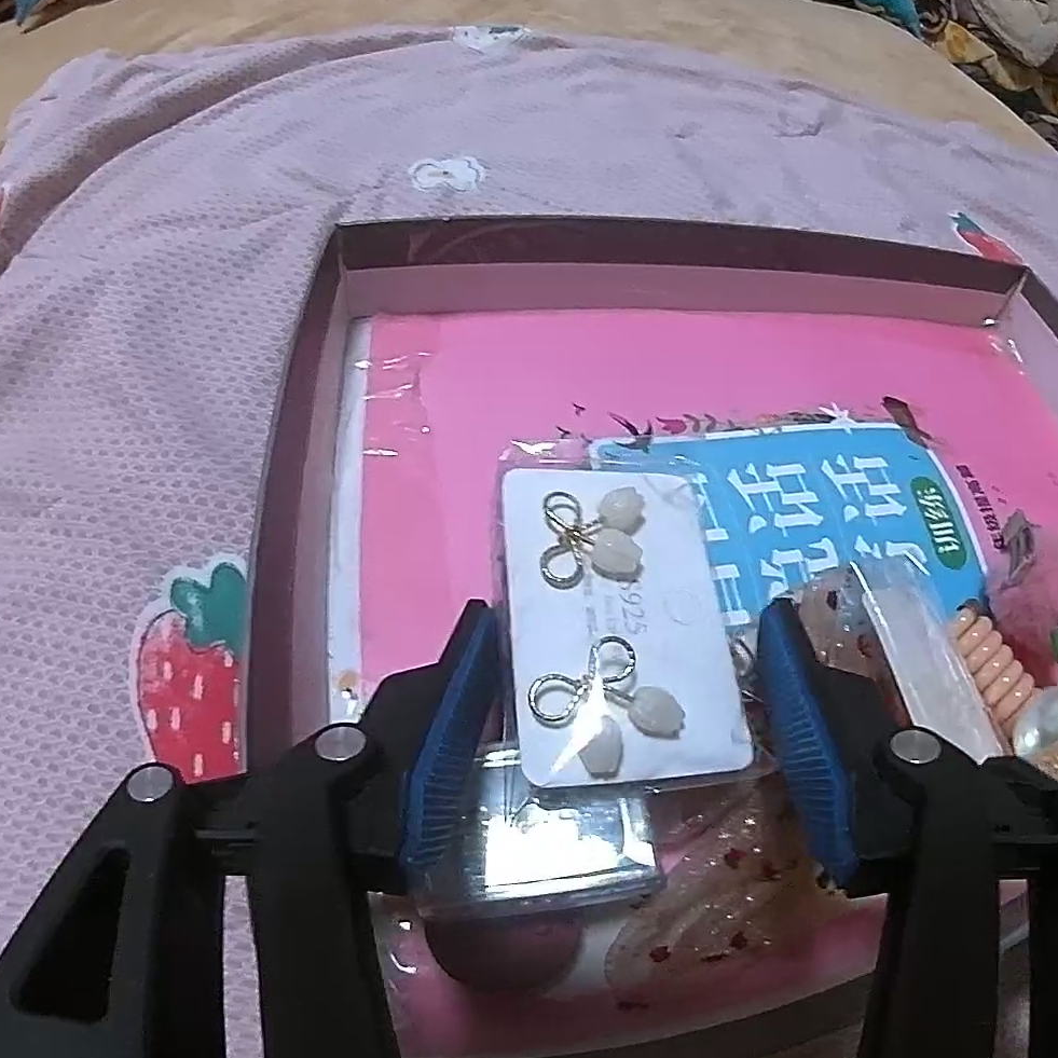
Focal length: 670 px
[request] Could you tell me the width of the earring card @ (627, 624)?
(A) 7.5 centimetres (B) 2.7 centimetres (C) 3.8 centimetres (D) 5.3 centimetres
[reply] (C) 3.8 centimetres
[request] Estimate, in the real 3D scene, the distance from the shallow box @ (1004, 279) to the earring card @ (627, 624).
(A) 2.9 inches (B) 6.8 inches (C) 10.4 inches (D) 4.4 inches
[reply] (C) 10.4 inches
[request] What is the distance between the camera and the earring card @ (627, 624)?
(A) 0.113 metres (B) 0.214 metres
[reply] (A) 0.113 metres
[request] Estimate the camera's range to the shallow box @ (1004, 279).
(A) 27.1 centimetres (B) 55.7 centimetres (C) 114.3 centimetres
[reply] (A) 27.1 centimetres
